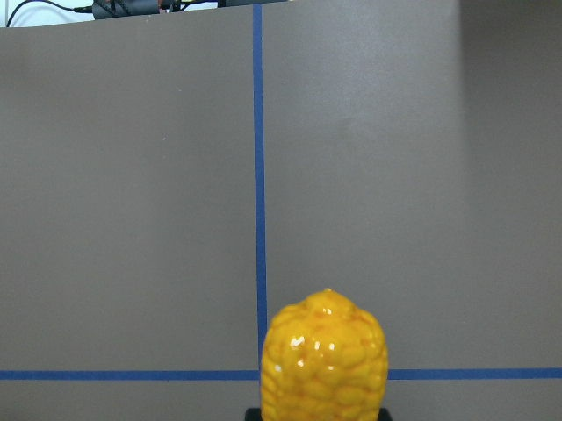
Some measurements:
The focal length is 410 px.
Could you work out the distance between the surface at (530,145) and the surface at (450,32), in cm? Digits only. Answer: 14.3
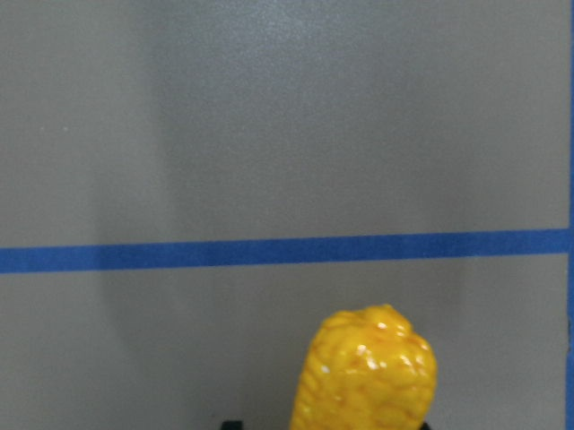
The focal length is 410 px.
Could you work out the distance between the surface at (89,387) and the surface at (188,190), in cm? Digits only. Answer: 8.9
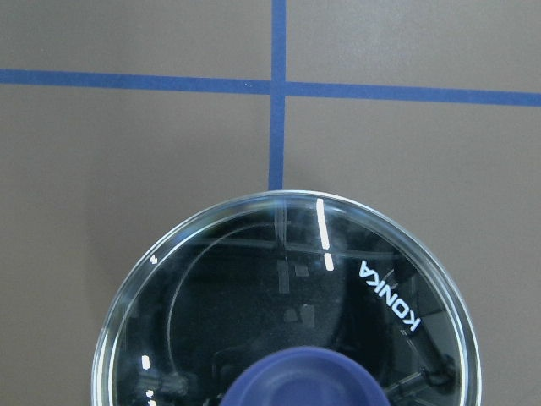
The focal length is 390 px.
Could you work out the distance between the surface at (414,256) and the surface at (426,304), in cm? Digits only. Answer: 2.7
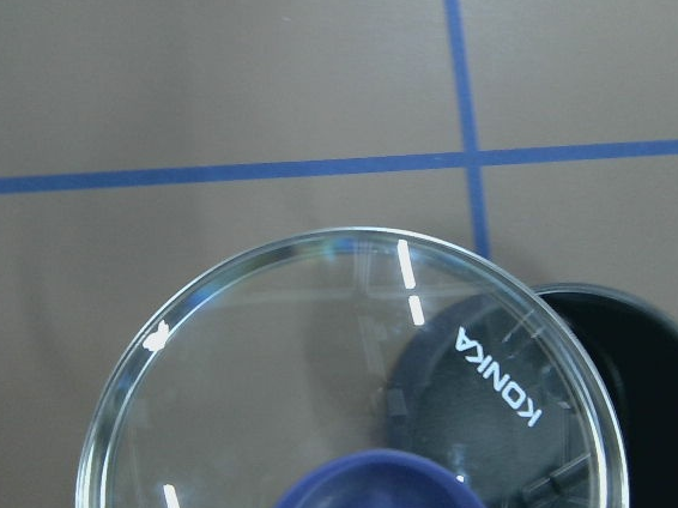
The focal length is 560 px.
Could you work out the distance between the surface at (312,201) and the surface at (398,424), in cm? Digits only. Answer: 17.4
